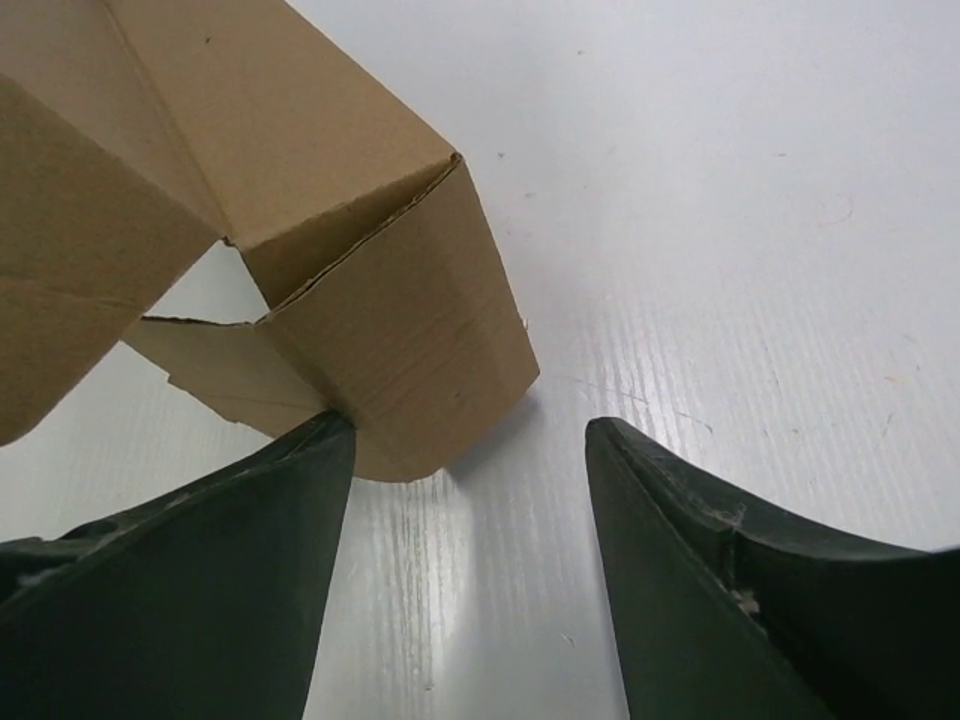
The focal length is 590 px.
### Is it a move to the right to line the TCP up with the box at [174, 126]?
Nope.

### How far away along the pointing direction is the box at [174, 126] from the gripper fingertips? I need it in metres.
0.041

